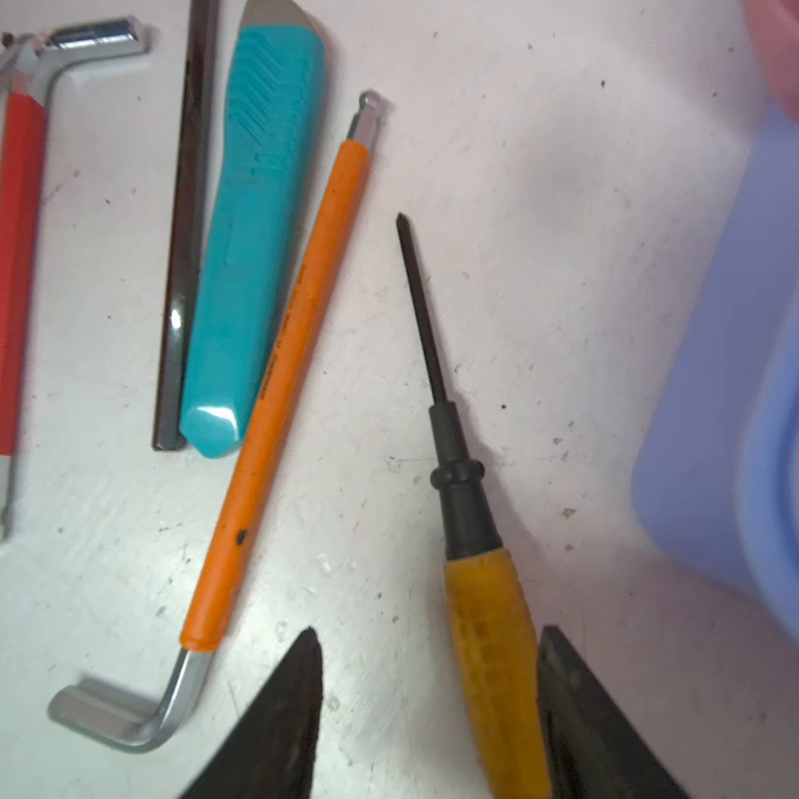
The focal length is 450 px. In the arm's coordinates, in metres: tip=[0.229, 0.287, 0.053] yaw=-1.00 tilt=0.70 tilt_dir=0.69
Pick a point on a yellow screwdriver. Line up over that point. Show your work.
Yellow screwdriver: pixel (489, 664)
Where the gripper would land: (428, 611)
Error right in the image ≈ 0.016 m
Error up in the image ≈ -0.008 m
Image right, in the arm's axes = (cos(yaw), sin(yaw)) = (cos(-1.00), sin(-1.00)) = (0.540, -0.841)
Image up, in the arm's axes = (-sin(yaw), cos(yaw)) = (0.841, 0.540)
Move = error right · image right + error up · image up = 0.016 · (0.540, -0.841) + (-0.008) · (0.841, 0.540) = (0.002, -0.018) m
Goal = tip + move = (0.229, 0.287) + (0.002, -0.018) = (0.231, 0.269) m
Length of the move = √(0.002² + (-0.018)²) = 0.018 m
Lined up before the move (within 0.02 m)? 0.018 < 0.02, so yes
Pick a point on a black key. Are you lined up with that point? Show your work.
Black key: pixel (181, 242)
Where the gripper would land: (428, 611)
Error right in the image ≈ -0.085 m
Error up in the image ≈ 0.113 m
Image right, in the arm's axes = (cos(yaw), sin(yaw)) = (cos(-1.00), sin(-1.00)) = (0.540, -0.841)
Image up, in the arm's axes = (-sin(yaw), cos(yaw)) = (0.841, 0.540)
Move = error right · image right + error up · image up = -0.085 · (0.540, -0.841) + 0.113 · (0.841, 0.540) = (0.049, 0.133) m
Goal = tip + move = (0.229, 0.287) + (0.049, 0.133) = (0.278, 0.420) m
Length of the move = √(0.049² + 0.133²) = 0.142 m
Lined up (within 0.02 m)? 0.142 ≥ 0.02, so no
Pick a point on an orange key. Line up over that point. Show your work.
Orange key: pixel (279, 381)
Where the gripper would land: (428, 611)
Error right in the image ≈ -0.045 m
Error up in the image ≈ 0.065 m
Image right, in the arm's axes = (cos(yaw), sin(yaw)) = (cos(-1.00), sin(-1.00)) = (0.540, -0.841)
Image up, in the arm's axes = (-sin(yaw), cos(yaw)) = (0.841, 0.540)
Move = error right · image right + error up · image up = -0.045 · (0.540, -0.841) + 0.065 · (0.841, 0.540) = (0.030, 0.073) m
Goal = tip + move = (0.229, 0.287) + (0.030, 0.073) = (0.259, 0.360) m
Length of the move = √(0.030² + 0.073²) = 0.079 m
Lined up before the move (within 0.02 m)? 0.079 ≥ 0.02, so no
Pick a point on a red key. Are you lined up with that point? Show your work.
Red key: pixel (8, 277)
Where the gripper would land: (428, 611)
Error right in the image ≈ -0.144 m
Error up in the image ≈ 0.102 m
Image right, in the arm's axes = (cos(yaw), sin(yaw)) = (cos(-1.00), sin(-1.00)) = (0.540, -0.841)
Image up, in the arm's axes = (-sin(yaw), cos(yaw)) = (0.841, 0.540)
Move = error right · image right + error up · image up = -0.144 · (0.540, -0.841) + 0.102 · (0.841, 0.540) = (0.008, 0.176) m
Goal = tip + move = (0.229, 0.287) + (0.008, 0.176) = (0.237, 0.463) m
Length of the move = √(0.008² + 0.176²) = 0.176 m
Lined up (within 0.02 m)? 0.176 ≥ 0.02, so no
